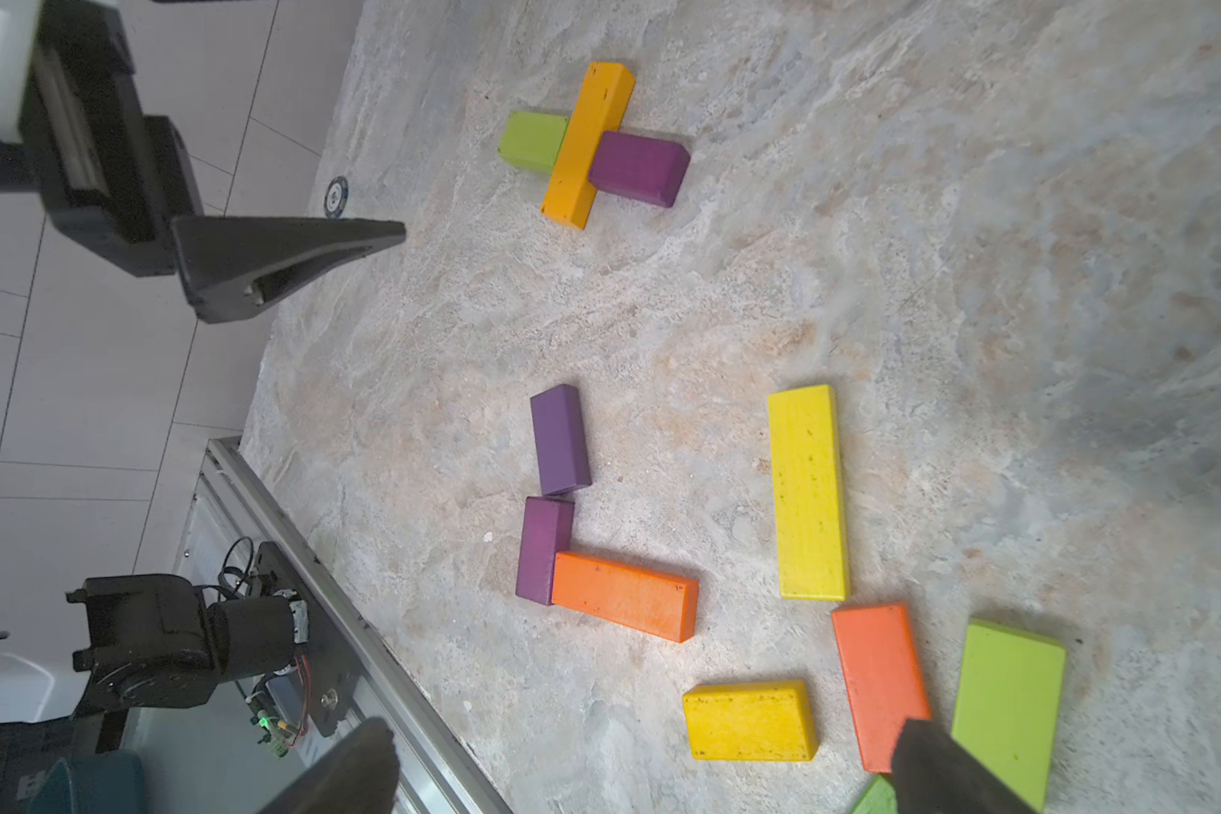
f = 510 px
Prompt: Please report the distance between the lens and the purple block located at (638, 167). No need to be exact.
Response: Approx. 12 inches.

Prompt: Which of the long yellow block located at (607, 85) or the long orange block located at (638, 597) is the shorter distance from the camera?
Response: The long orange block.

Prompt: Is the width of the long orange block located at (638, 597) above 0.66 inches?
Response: Yes.

